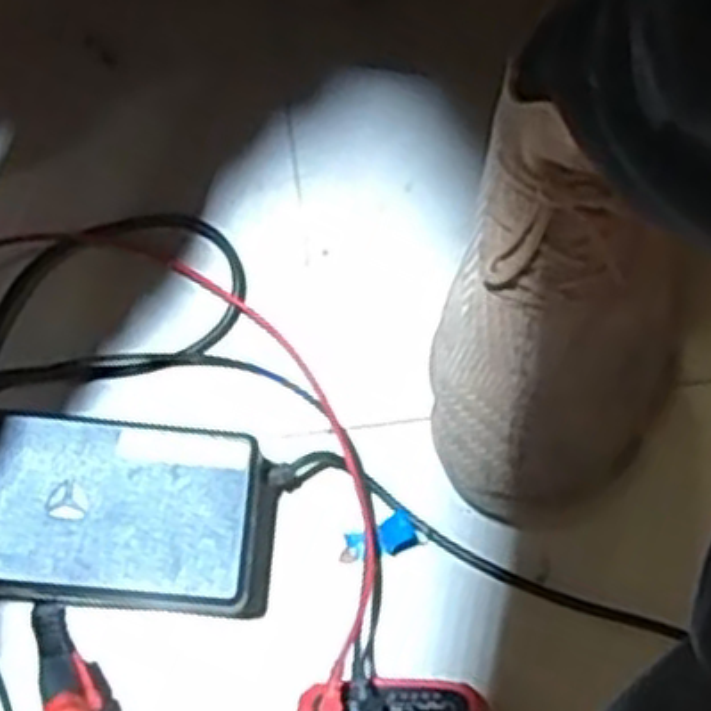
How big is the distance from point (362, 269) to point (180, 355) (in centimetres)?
10.4

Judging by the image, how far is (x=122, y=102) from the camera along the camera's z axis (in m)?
0.650

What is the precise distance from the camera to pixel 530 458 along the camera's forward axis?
547 mm

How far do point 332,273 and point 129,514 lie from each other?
17.3cm

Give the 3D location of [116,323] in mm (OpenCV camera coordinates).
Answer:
(-122, -16, 614)

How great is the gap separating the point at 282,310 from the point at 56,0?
20.6 centimetres

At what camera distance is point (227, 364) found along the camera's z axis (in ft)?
2.003

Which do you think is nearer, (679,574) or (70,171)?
(679,574)

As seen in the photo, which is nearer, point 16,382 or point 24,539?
point 24,539

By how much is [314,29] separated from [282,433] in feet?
0.735

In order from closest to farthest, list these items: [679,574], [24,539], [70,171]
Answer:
1. [24,539]
2. [679,574]
3. [70,171]

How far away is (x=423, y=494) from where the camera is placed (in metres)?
0.596

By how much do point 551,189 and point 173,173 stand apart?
0.740 ft

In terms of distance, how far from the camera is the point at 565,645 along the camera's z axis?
56.2cm

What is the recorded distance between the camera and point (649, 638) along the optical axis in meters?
0.551

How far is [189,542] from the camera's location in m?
0.523

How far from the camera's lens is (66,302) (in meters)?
0.616

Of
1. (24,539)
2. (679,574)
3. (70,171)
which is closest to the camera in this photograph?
(24,539)

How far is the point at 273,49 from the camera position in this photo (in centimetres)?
65.7

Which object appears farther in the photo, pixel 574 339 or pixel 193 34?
pixel 193 34

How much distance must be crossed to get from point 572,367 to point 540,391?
0.019 m

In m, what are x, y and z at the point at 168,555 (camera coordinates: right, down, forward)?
(-0.082, 0.088, 0.520)

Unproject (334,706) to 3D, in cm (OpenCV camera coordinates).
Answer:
(-0.9, 15.3, 50.9)
